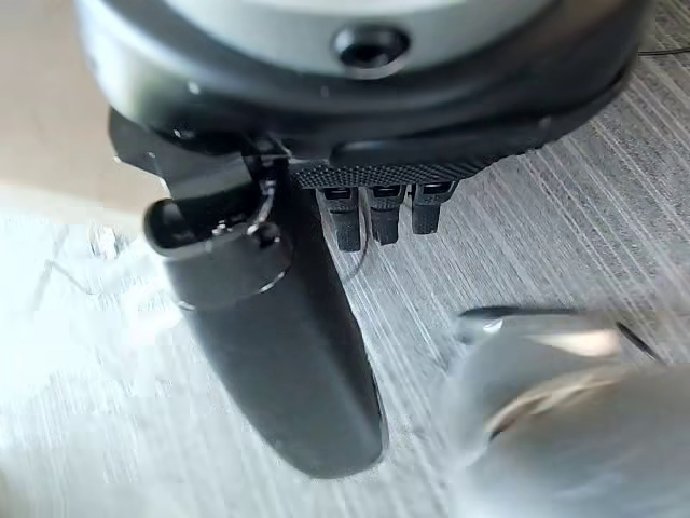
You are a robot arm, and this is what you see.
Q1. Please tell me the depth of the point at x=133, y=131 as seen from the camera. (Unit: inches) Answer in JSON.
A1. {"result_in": 2.3}

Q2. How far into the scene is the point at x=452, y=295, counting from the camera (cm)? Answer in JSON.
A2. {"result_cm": 57.4}

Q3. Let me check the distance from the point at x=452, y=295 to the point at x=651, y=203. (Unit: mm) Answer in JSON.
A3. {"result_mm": 319}

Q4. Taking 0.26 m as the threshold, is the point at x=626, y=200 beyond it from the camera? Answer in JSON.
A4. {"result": true}

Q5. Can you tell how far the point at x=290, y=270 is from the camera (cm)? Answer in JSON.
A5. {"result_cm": 6.8}

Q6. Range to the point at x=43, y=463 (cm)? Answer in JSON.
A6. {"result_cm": 97.8}

